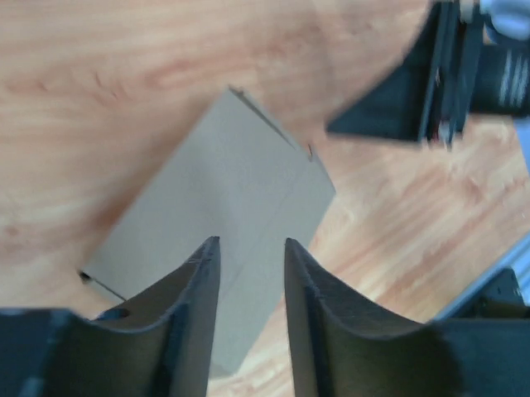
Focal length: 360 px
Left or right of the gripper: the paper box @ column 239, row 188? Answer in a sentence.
To bring the tool in line with the paper box, nudge it left.
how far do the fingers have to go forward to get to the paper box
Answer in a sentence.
To be level with the paper box, the gripper must still advance 9.9 centimetres.
